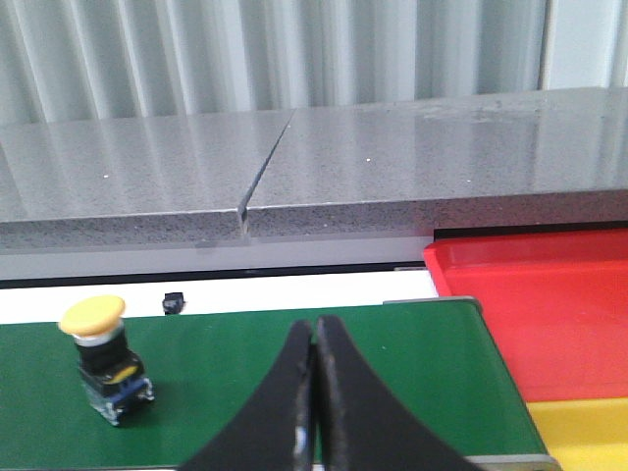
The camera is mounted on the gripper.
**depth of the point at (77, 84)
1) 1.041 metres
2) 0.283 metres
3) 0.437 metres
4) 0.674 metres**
1)

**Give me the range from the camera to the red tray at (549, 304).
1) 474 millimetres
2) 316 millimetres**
1)

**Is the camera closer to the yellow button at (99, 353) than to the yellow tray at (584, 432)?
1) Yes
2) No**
1)

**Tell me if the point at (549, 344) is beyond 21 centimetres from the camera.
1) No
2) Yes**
2)

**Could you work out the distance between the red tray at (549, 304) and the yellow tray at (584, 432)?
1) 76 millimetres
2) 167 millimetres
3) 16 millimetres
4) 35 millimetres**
2)

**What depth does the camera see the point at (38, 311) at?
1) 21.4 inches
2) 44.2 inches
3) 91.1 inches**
1)

